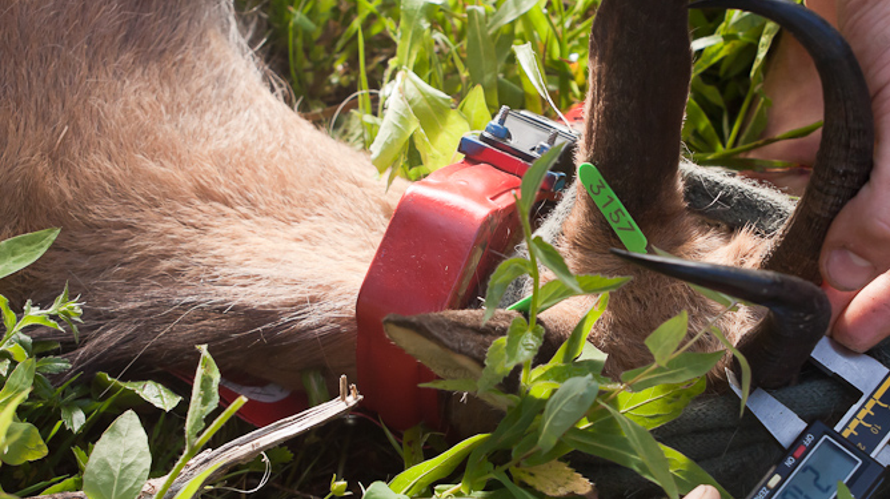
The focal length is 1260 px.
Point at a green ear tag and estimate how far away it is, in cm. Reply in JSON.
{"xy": [612, 208], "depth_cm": 51.8}
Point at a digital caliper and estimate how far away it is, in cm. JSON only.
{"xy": [836, 443], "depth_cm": 49.5}
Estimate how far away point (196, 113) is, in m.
0.68
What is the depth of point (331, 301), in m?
0.59
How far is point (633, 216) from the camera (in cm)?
53.5
